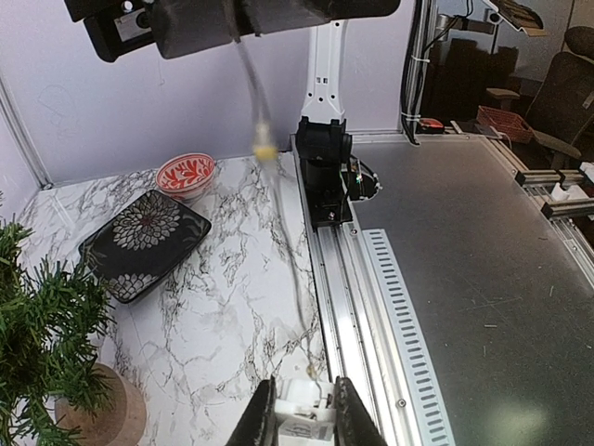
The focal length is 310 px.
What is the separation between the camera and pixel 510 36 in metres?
1.601

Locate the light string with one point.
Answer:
(295, 280)

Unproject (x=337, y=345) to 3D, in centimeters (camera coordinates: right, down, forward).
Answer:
(4.3, 14.4, 37.0)

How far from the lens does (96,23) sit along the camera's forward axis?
2.69 inches

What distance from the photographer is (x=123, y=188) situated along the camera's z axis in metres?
0.610

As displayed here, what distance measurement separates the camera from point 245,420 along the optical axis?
68 millimetres

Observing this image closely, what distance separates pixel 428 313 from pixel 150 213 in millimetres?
492

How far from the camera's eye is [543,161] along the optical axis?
1.134 meters

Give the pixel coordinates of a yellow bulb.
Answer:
[264,150]

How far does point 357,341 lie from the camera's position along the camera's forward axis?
0.372 m

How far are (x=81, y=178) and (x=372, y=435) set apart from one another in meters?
0.948

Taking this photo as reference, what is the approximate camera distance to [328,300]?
417mm

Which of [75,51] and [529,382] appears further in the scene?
[75,51]

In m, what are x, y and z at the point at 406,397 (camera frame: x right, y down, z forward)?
(0.121, 0.195, 0.316)

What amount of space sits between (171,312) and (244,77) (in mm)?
498

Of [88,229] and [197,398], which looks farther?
[88,229]

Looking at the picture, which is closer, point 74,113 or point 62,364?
point 62,364

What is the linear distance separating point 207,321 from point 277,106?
49.4 cm

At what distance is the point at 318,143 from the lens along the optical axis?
0.469 meters
